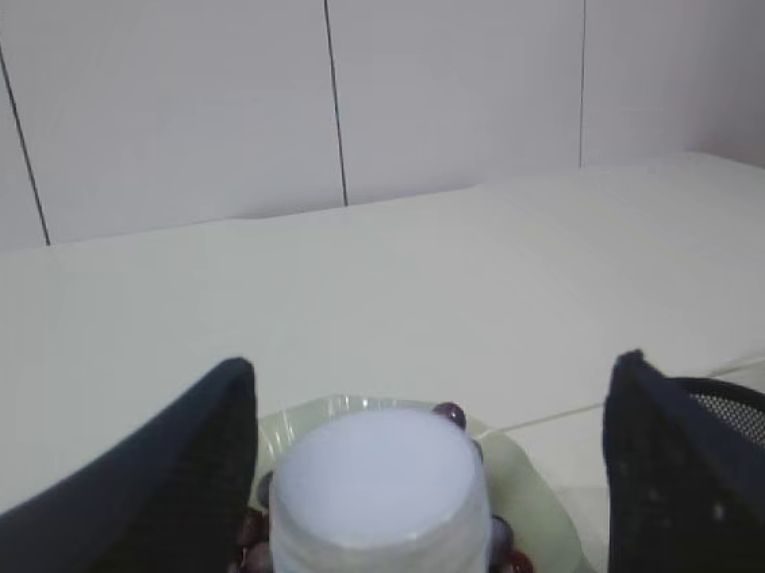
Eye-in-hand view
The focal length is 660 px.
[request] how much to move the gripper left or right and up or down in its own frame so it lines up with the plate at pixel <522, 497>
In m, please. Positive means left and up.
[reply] (-0.048, -0.170)
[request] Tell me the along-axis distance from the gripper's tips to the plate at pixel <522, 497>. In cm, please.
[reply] 15.9
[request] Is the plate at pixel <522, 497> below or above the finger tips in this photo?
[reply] below
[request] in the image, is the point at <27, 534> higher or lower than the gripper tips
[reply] lower
